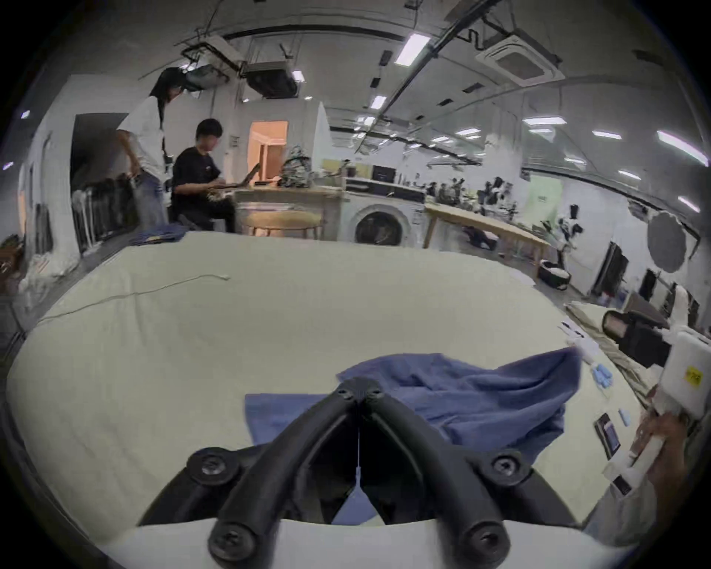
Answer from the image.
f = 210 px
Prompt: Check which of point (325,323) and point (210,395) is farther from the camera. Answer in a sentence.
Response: Point (325,323) lies farther out.

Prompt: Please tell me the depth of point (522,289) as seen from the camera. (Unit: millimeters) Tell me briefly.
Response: Roughly 794 mm.

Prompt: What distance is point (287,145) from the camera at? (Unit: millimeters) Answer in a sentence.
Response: I'd estimate 4999 mm.

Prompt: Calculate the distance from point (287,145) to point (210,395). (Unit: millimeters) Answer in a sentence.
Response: I'd say 6549 mm.

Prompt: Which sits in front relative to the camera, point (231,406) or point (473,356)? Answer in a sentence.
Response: That's point (231,406).

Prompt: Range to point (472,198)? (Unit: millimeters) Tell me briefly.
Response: 5658 mm or so.

